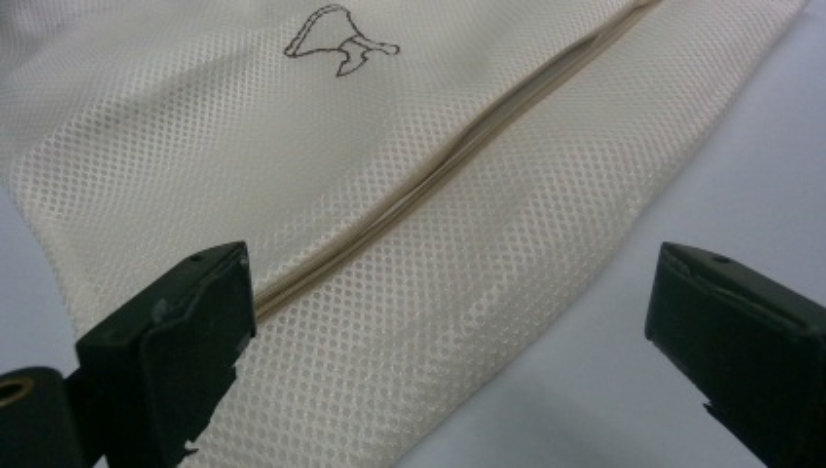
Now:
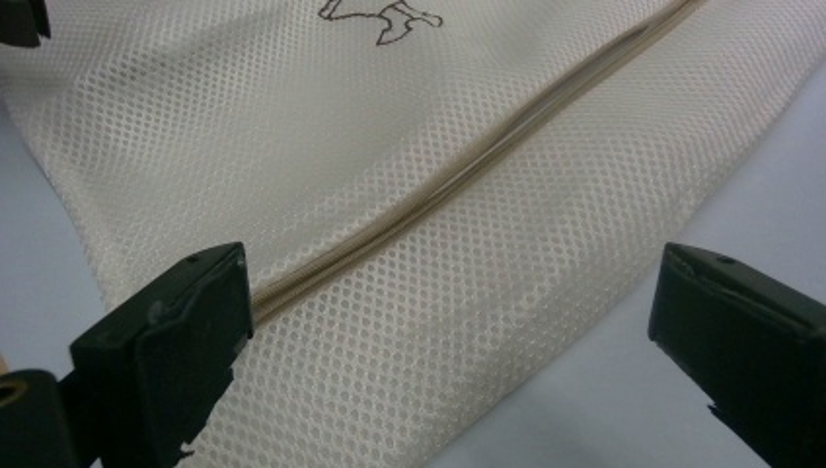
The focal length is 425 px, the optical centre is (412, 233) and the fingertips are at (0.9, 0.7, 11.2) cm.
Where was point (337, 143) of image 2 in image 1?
[303, 167]
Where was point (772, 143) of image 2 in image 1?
[719, 138]
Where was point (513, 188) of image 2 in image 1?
[464, 201]
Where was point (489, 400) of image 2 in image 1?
[455, 398]
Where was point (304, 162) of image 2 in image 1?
[273, 188]
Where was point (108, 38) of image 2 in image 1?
[83, 91]
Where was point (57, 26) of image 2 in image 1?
[36, 84]
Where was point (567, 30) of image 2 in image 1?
[515, 47]
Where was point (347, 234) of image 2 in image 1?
[316, 249]
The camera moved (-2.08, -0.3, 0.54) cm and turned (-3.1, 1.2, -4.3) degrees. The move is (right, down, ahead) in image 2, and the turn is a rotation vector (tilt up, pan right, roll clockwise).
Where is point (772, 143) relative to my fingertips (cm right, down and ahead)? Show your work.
In image 1: (719, 138)
Lens distortion: small
Corrected for the turn = (719, 138) rotated by (3.1, -1.2, 4.3) degrees = (716, 138)
Shift in x = 716 - 772 = -56 px
Pixels from centre = 716 - 412 = 304 px
Depth = (focal length · move right - pixels from centre · move ahead) / shift = (425 · (-2.08) - 304 · 0.54) / (-56) = (-884 - 164.16) / (-56) = -1048.16 / (-56) = 18.7 cm
Right of the camera ≈ 16.0 cm
Down from the camera ≈ -4.0 cm
Offset = (right, down, depth) - fingertips = (16.0, -4.0, 18.7) - (0.9, 0.7, 11.2) = (15.1, -4.7, 7.5) cm
Would closing now pinch that exact spot? no
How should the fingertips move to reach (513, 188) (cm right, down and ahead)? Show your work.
In image 1: (464, 201)
Lens distortion: small
Corrected for the turn = (464, 201) rotated by (3.1, -1.2, 4.3) degrees = (458, 182)
Shift in x = 458 - 513 = -55 px
Pixels from centre = 458 - 412 = 46 px
Depth = (focal length · move right - pixels from centre · move ahead) / shift = (425 · (-2.08) - 46 · 0.54) / (-55) = (-884 - 24.84) / (-55) = -908.84 / (-55) = 16.5 cm
Right of the camera = (x - centre x) · depth / focal length = (513 - 412) · 16.5 / 425 = 3.9 cm
Down from the camera = (y - centre y) · depth / focal length = (188 - 233) · 16.5 / 425 = -1.7 cm
Offset = (right, down, depth) - fingertips = (3.9, -1.7, 16.5) - (0.9, 0.7, 11.2) = (3.0, -2.4, 5.3) cm
Would closing now pinch that exact spot? no
